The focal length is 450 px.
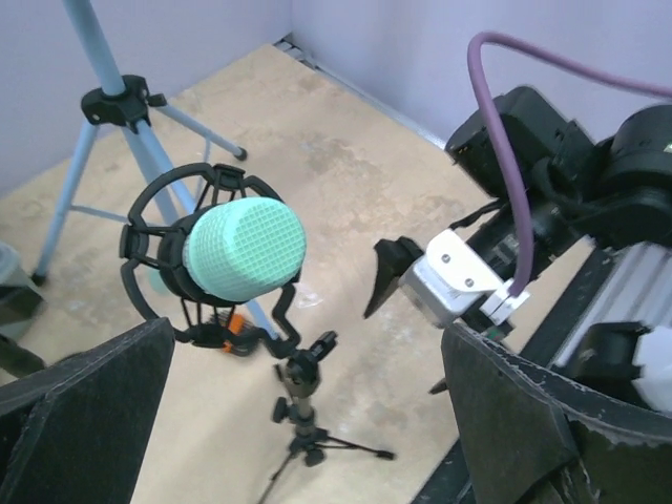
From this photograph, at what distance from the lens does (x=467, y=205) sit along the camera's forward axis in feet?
2.309

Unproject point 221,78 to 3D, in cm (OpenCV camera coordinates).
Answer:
(-21.4, -32.2, 83.5)

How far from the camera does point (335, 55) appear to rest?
2.927 ft

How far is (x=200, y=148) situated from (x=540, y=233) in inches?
22.83

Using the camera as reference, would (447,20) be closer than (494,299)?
No

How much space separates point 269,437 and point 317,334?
136 millimetres

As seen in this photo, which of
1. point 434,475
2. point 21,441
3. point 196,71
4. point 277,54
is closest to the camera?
point 21,441

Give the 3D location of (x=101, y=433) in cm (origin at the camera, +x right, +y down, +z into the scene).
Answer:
(-5.2, 4.0, 9.9)

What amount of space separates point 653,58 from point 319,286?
1.590 feet

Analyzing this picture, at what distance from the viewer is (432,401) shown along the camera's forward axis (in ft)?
1.781

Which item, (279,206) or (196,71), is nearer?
(279,206)

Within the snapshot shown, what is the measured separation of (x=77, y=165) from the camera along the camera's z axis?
0.449 meters

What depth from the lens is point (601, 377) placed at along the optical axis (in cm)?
42.6

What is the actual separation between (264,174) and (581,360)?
0.501 metres

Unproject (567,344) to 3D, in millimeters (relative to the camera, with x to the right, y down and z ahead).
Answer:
(302, 121, 591)

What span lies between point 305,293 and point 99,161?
0.407 meters

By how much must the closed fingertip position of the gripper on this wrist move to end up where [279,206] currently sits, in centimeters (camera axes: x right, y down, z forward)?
(-1.4, -4.4, 3.8)

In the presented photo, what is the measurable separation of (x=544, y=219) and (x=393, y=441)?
1.062 ft

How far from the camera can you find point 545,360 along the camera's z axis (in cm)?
58.0

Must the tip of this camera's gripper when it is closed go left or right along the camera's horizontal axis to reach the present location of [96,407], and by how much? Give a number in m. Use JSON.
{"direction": "left", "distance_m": 0.043}

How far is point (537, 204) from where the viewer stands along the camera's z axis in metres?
0.316

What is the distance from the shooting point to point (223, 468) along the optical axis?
0.491 metres

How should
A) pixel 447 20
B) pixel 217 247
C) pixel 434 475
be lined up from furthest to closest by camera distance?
1. pixel 447 20
2. pixel 434 475
3. pixel 217 247

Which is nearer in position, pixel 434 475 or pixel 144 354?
pixel 144 354

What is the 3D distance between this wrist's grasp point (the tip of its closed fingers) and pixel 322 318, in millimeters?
449

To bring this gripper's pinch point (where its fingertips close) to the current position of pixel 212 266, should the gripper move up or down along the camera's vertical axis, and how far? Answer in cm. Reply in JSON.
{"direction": "up", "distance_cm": 1.9}

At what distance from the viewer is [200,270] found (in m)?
0.196
